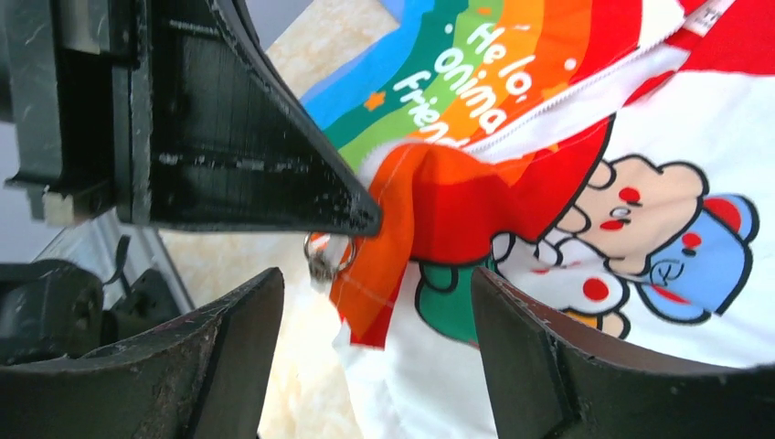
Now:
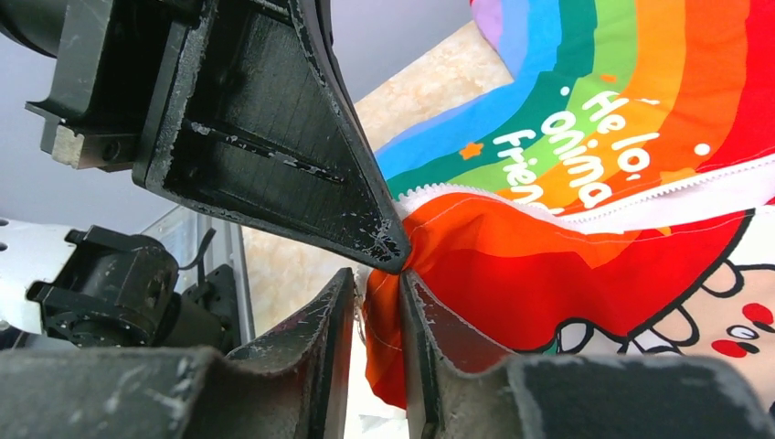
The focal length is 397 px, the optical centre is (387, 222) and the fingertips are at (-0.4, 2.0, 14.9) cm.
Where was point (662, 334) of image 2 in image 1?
[564, 229]
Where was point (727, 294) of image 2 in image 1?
[606, 186]
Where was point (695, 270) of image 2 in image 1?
[580, 173]
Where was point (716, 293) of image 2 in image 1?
[598, 187]
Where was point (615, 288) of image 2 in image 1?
[525, 201]
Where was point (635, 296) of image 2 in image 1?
[540, 204]
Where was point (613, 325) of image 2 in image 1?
[527, 232]
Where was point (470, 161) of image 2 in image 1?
[376, 111]
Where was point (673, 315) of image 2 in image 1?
[570, 213]
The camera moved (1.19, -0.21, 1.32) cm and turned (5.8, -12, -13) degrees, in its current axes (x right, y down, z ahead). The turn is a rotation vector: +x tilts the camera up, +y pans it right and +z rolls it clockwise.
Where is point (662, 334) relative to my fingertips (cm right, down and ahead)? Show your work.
Match in image 1: (564, 229)
Lens distortion: small
Without the rotation = (564, 229) rotated by (-5.8, 12, 13) degrees = (666, 329)
Shift in y = 329 - 334 = -5 px, too small to triangulate
Estimated depth ~ 20.1 cm
Right of the camera ~ 14.1 cm
Down from the camera ~ 5.8 cm
Offset = (right, down, depth) - fingertips = (14.1, 5.8, 20.1) - (-0.4, 2.0, 14.9) = (14.5, 3.8, 5.2) cm
Between the fingers? no
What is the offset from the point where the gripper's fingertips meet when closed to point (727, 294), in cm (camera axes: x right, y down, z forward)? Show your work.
Match in image 1: (606, 186)
Lens distortion: small
Without the rotation = (606, 186) rotated by (-5.8, 12, 13) degrees = (729, 292)
Shift in x = 729 - 727 = 2 px, too small to triangulate
Estimated depth ~ 20.0 cm
Right of the camera ~ 17.4 cm
Down from the camera ~ 3.7 cm
Offset = (right, down, depth) - fingertips = (17.4, 3.7, 20.0) - (-0.4, 2.0, 14.9) = (17.8, 1.7, 5.1) cm
Between the fingers? no
